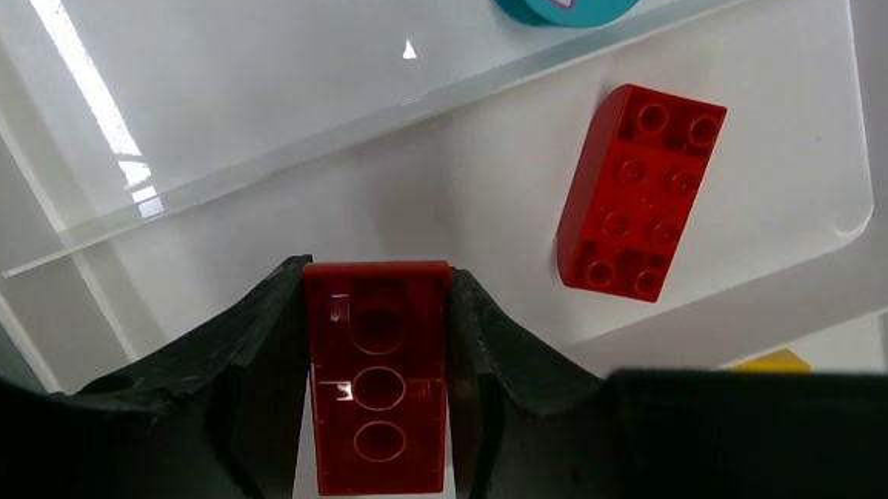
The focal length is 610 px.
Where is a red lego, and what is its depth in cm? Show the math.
Location: (651, 139)
Edges: (600, 292), (666, 94)
Apparent size = √((666 - 600)² + (292 - 94)²) = 209 px
True size ≈ 6.1 cm
Distance from the camera = focal length · true size / apparent size = 610 · 6.1 / 209 = 17.8 cm
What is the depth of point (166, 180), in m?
0.187
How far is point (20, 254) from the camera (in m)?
0.168
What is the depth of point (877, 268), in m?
0.196
